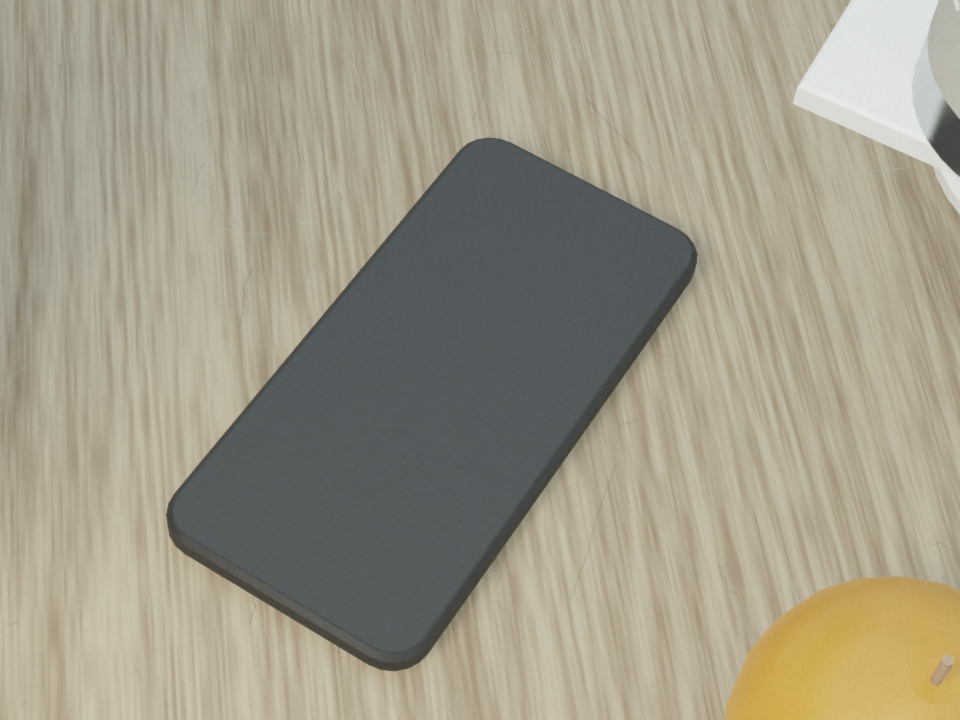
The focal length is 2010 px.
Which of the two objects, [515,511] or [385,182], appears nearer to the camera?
[515,511]

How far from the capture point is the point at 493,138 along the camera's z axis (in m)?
0.59

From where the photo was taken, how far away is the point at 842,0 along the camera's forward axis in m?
0.64

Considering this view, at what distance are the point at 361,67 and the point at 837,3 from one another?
0.507 feet

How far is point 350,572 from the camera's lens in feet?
1.66

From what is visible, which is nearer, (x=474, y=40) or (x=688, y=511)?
(x=688, y=511)

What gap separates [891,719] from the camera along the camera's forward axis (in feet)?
1.39

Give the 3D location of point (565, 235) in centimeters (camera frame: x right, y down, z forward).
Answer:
(2.4, -3.5, 56.9)

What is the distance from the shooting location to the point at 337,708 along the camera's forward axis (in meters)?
0.49

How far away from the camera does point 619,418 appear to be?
54.6 cm

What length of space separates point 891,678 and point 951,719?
15 mm

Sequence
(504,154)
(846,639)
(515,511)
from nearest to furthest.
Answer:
(846,639) → (515,511) → (504,154)

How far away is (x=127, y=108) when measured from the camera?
59.5cm

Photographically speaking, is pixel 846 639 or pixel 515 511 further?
pixel 515 511

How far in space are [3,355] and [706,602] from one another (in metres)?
0.20

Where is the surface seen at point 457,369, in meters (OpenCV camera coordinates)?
(-0.006, 0.003, 0.541)

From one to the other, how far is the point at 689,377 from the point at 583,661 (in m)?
0.09

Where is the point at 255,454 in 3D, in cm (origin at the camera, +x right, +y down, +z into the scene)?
(-5.8, 2.5, 52.2)

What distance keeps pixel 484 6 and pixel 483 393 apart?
0.15m

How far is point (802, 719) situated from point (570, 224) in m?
0.19

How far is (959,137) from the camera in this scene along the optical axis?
45.5cm

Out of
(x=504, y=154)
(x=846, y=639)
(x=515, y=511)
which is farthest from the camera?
(x=504, y=154)

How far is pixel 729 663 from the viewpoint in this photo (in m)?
0.51
